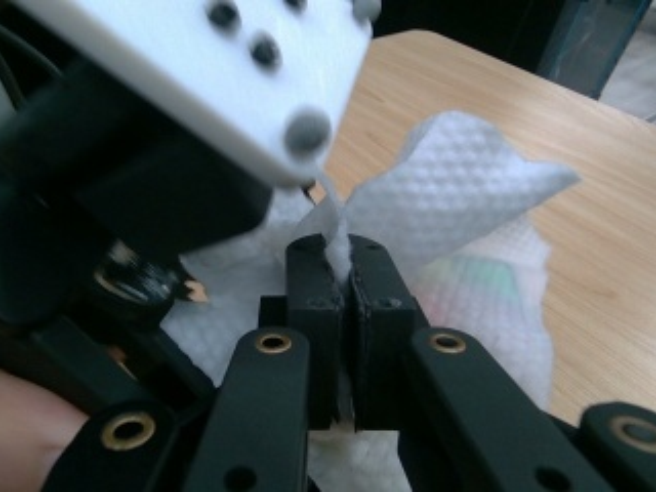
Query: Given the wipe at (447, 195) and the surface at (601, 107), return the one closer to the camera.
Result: the wipe at (447, 195)
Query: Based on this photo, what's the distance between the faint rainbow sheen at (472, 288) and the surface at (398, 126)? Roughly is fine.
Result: 30 cm
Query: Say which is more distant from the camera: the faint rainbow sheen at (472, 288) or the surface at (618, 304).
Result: the surface at (618, 304)
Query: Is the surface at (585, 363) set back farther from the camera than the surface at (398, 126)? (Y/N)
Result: N
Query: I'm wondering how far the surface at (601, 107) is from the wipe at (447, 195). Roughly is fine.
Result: 43 cm
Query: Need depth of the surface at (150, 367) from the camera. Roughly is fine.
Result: 10 cm
